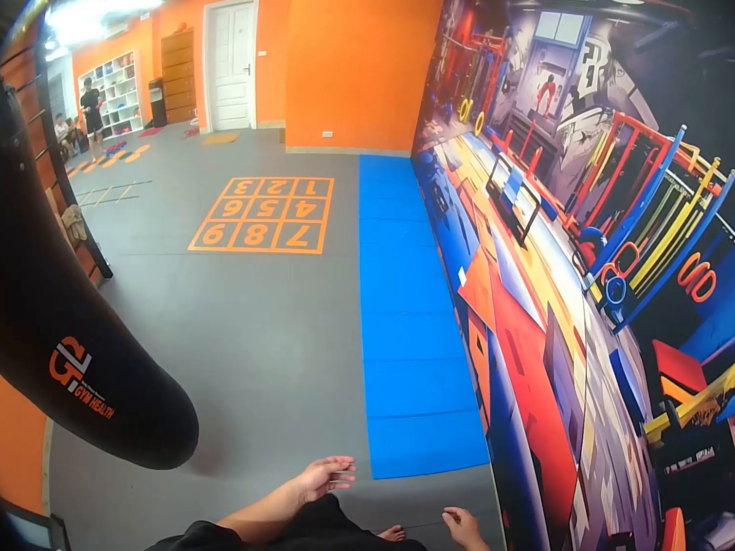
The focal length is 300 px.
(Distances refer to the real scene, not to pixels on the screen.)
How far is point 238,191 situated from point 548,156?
270.8 cm

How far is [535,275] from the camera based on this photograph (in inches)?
41.21

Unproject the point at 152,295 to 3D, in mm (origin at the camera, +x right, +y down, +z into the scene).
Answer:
(-1491, 129, 1662)

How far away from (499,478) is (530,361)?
0.703 meters

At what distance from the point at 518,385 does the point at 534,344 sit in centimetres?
22.5

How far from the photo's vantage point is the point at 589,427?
64.9cm

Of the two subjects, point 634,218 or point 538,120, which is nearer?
point 634,218

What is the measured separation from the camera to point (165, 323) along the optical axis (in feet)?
5.253

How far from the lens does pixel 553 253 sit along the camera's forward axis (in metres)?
0.935

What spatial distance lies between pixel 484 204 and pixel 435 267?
2.421ft

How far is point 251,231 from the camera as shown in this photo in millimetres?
2310

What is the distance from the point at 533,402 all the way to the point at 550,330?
308 mm

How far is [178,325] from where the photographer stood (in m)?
1.605

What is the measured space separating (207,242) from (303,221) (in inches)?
33.21

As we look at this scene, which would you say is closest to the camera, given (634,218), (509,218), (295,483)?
(295,483)

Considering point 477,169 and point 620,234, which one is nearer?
point 620,234

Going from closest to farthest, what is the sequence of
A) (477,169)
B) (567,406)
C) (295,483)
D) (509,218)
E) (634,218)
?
(295,483)
(634,218)
(567,406)
(509,218)
(477,169)

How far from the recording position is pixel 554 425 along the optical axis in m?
0.822

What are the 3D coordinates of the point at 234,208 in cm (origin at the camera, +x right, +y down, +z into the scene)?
(-125.9, -61.9, 255.6)

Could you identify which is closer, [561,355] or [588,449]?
[588,449]

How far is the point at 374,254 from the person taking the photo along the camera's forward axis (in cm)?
223.1

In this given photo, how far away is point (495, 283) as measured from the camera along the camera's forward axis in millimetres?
1375

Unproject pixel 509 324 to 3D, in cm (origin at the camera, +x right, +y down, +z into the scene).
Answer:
(63.3, 22.1, 122.5)
